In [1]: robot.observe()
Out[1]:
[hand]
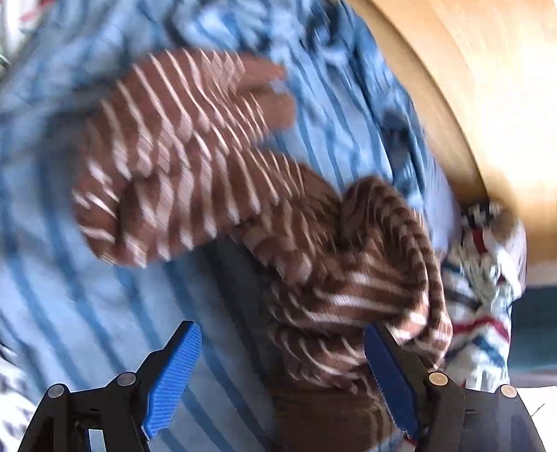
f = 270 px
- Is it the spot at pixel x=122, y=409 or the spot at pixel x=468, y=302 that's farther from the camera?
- the spot at pixel x=468, y=302
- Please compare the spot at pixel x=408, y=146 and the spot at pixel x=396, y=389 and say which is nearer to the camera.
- the spot at pixel x=396, y=389
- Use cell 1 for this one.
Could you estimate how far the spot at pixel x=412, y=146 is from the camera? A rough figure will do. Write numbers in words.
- thirty-nine centimetres
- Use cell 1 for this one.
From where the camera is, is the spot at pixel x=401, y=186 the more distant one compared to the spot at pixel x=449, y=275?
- nope
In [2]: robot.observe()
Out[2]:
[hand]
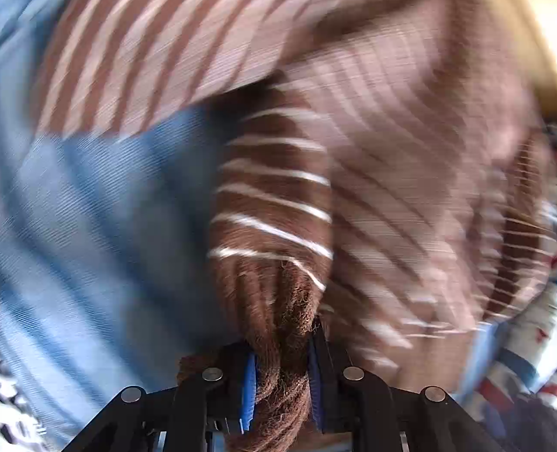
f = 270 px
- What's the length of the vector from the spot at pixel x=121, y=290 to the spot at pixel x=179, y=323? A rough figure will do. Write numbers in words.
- three centimetres
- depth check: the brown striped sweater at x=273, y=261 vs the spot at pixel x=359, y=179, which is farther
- the spot at pixel x=359, y=179
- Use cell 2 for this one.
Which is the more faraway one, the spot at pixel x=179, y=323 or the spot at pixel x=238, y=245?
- the spot at pixel x=179, y=323
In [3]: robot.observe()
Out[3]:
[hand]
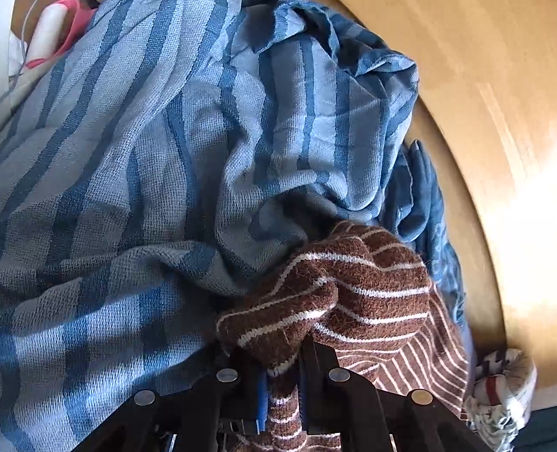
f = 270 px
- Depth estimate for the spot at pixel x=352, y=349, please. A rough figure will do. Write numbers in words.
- eleven centimetres
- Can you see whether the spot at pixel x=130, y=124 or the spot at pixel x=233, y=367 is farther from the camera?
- the spot at pixel x=130, y=124
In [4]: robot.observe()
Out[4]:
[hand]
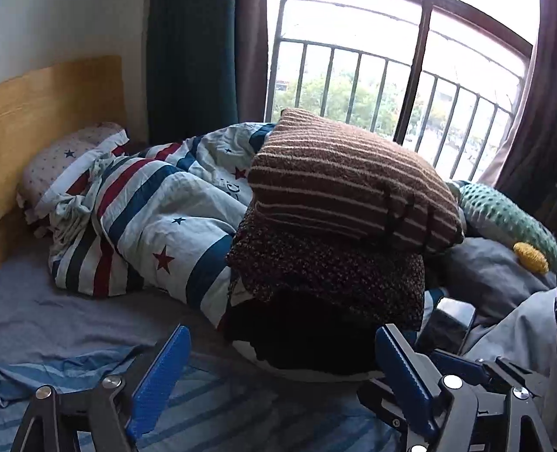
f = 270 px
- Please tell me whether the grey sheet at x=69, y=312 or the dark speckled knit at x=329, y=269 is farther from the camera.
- the grey sheet
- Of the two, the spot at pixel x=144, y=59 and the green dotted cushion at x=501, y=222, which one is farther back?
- the spot at pixel x=144, y=59
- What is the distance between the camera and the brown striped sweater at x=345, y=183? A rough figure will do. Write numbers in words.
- twenty centimetres
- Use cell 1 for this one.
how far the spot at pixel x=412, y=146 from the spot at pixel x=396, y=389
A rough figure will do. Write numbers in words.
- forty-two centimetres
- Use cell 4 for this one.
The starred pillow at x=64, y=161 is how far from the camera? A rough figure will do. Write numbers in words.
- forty-eight centimetres
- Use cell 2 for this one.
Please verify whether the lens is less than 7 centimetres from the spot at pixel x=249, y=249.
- nope
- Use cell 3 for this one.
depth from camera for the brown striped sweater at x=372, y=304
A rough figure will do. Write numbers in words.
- ten centimetres
